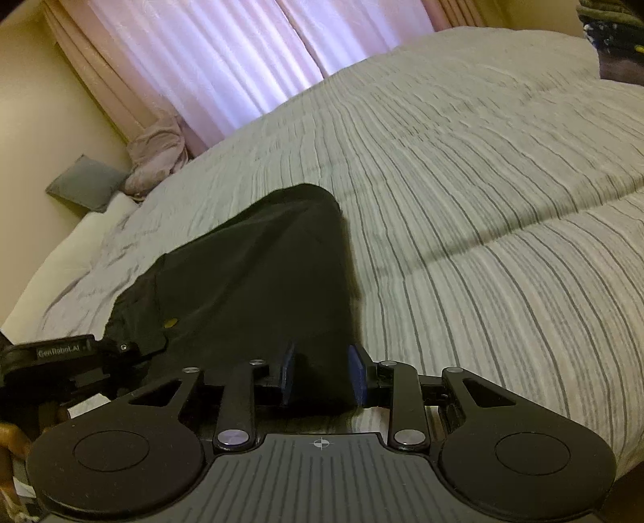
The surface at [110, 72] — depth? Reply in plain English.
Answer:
The depth of the surface at [110, 72] is 1.305 metres.
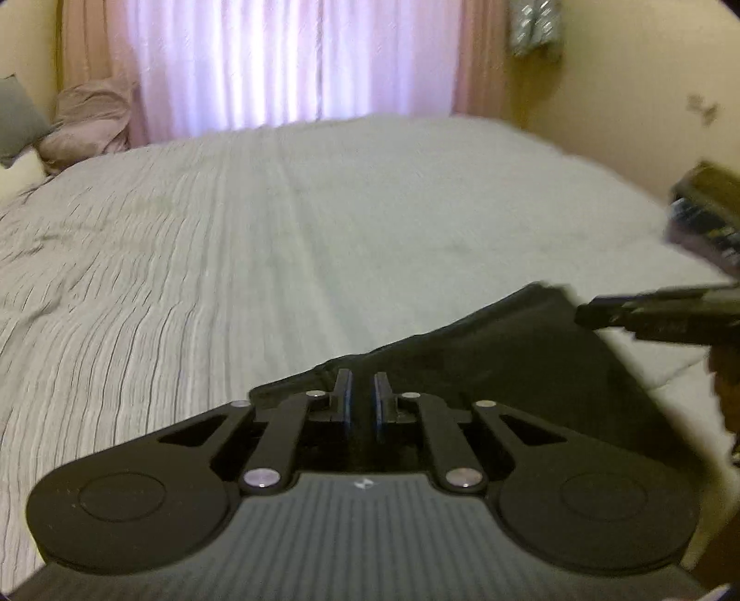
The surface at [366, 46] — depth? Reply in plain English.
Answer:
The depth of the surface at [366, 46] is 1.484 metres.
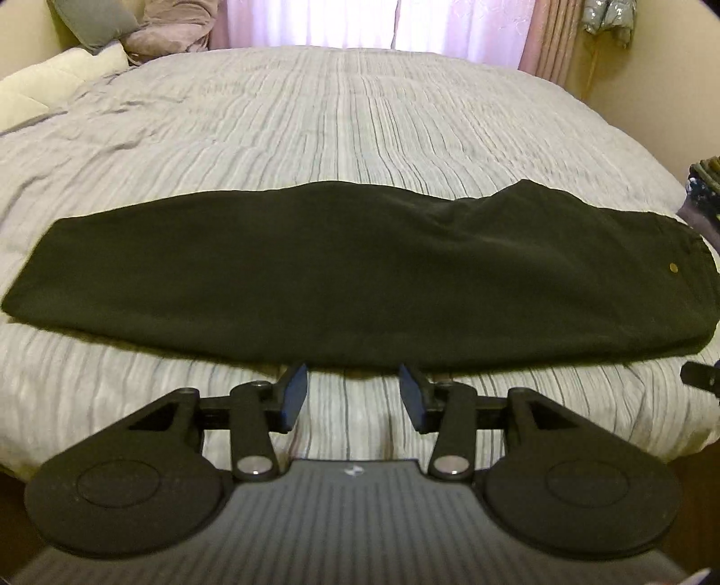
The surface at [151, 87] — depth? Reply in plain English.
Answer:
The depth of the surface at [151, 87] is 0.676 metres.
